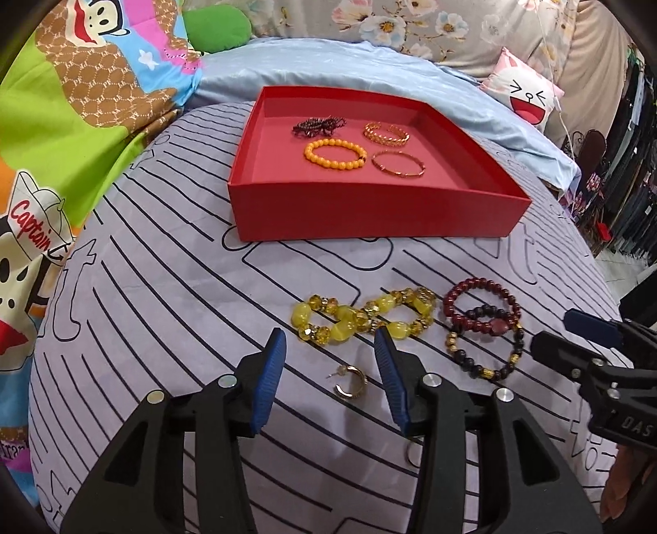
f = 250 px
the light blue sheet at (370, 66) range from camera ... 20.6 in.
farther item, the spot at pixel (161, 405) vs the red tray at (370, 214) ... The red tray at (370, 214).
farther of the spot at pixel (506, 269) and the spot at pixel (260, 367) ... The spot at pixel (506, 269).
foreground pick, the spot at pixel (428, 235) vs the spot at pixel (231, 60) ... The spot at pixel (428, 235).
